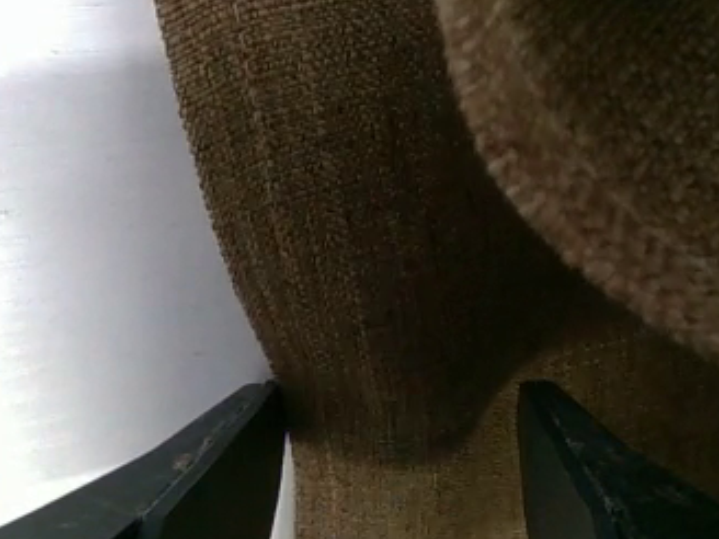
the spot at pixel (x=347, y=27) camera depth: 11.3cm
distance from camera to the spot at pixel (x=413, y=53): 11.6cm
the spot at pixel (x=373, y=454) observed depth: 14.7cm
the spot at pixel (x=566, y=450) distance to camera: 10.4cm
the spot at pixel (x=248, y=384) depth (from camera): 14.5cm
